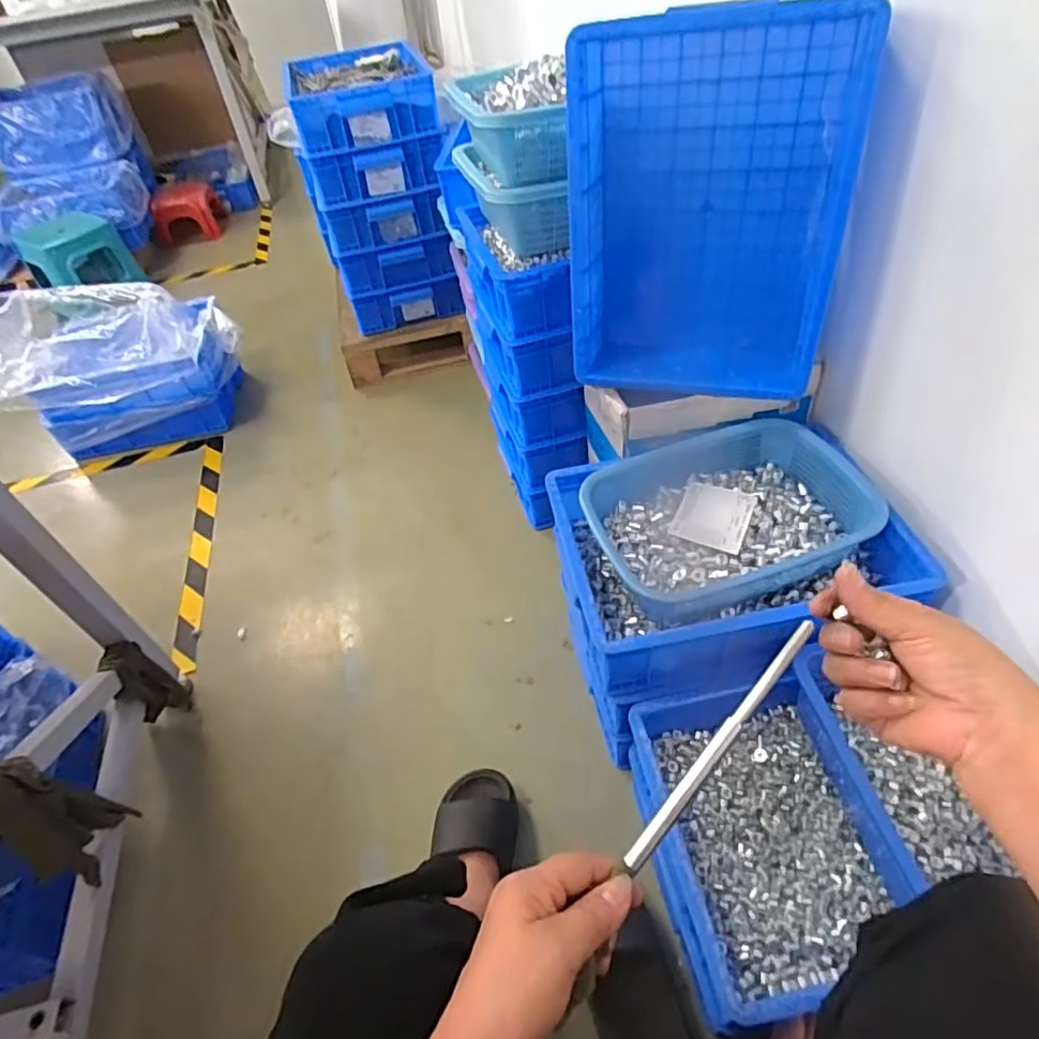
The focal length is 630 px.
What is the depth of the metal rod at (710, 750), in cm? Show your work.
Edge pixels: (812, 621), (625, 873)
Actual size ≈ 18.8 cm
Size in pixels = sqrt((812 - 625)^2 + (873 - 621)^2) = 314 px
Depth = focal length * actual size / size in pixels = 630 * 18.8 / 314 = 37.7 cm
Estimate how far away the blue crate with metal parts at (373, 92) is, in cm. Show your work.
Edge pixels: (289, 108), (435, 83)
Actual size ≈ 33.9 cm
Size in pixels = sqrt((435 - 289)^2 + (108 - 83)^2) = 148 px
Depth = focal length * actual size / size in pixels = 630 * 33.9 / 148 = 144.3 cm
